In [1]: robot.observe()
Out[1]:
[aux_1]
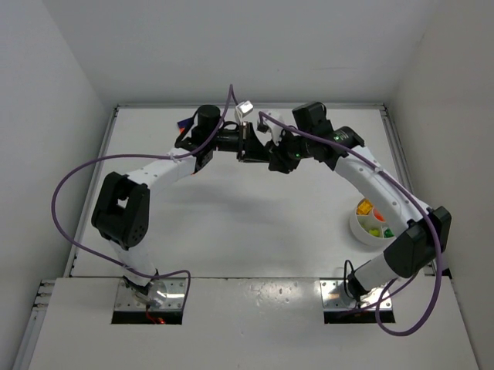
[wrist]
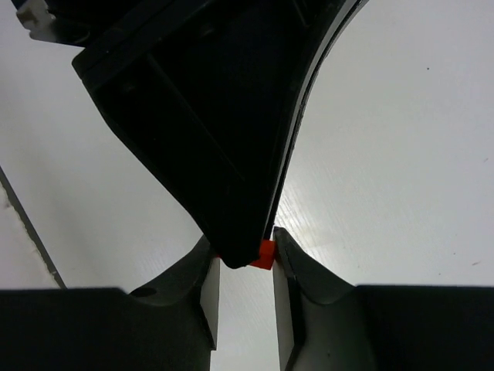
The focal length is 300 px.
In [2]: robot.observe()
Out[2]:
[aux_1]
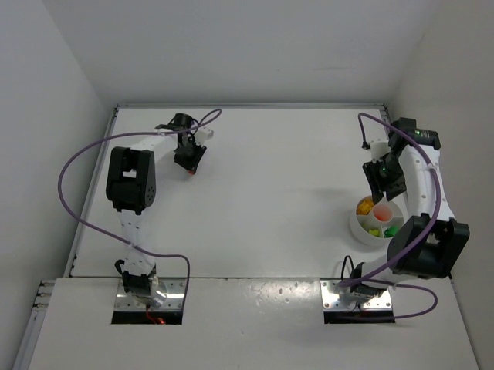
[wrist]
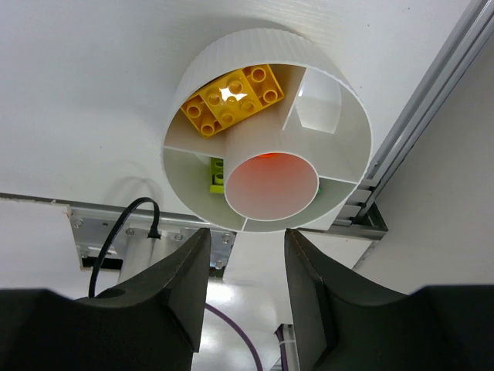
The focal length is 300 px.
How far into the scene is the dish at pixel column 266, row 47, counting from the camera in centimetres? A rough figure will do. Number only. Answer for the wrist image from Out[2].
18

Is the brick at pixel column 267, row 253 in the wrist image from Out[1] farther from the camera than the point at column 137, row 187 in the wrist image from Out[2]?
no

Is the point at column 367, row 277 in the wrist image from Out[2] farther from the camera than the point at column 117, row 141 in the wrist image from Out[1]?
yes

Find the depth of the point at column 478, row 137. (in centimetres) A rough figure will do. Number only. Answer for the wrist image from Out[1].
38

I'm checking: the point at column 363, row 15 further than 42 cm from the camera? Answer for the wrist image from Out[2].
no

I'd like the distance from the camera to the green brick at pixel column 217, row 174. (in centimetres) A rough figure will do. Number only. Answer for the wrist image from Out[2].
26

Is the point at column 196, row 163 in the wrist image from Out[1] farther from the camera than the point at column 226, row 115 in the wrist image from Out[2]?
no

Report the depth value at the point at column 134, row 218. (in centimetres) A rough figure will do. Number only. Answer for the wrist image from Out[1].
38

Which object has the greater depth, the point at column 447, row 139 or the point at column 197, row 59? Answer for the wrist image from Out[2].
point at column 447, row 139

